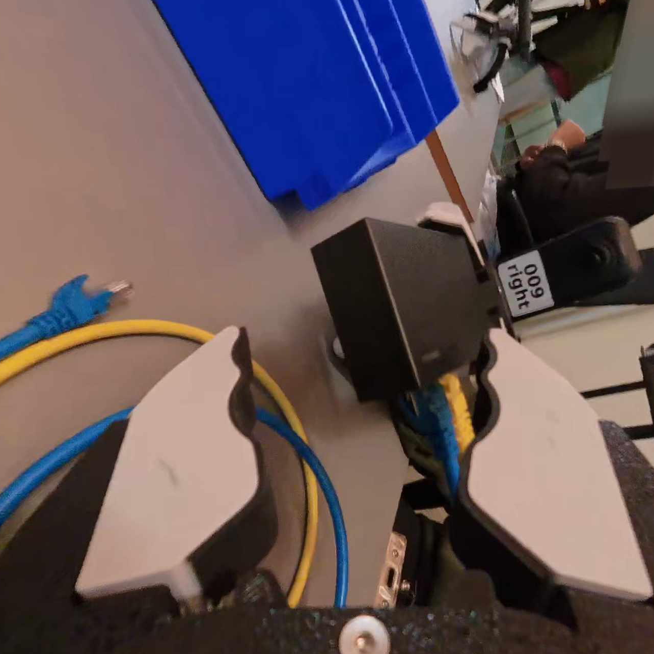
Give me the range from the camera to the spot at (551,458). In cm, please. 7.3 cm
Find the depth of the spot at (548,72). In cm, please. 258.8 cm
Which one is deeper in the image, the spot at (573,633) or the spot at (527,468)? the spot at (527,468)
Please report the distance between the lens and the spot at (449,316). In cm, please. 14.7 cm
10 cm — is the spot at (58,77) closer than that to the camera? no
